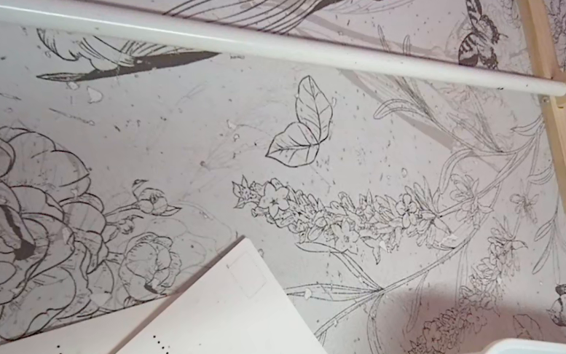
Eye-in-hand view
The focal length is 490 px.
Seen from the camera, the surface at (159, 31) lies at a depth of 27.8 centimeters.
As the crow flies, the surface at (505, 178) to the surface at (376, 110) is 14.6 centimeters.
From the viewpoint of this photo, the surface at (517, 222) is 40.6 centimeters away.
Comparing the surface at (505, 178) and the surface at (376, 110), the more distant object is the surface at (505, 178).
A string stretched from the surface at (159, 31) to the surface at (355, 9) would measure 15.5 centimeters.
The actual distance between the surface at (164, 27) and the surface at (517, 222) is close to 31.4 centimeters.
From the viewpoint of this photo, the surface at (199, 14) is 29.9 centimeters away.
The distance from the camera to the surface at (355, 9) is 37.0 centimeters.
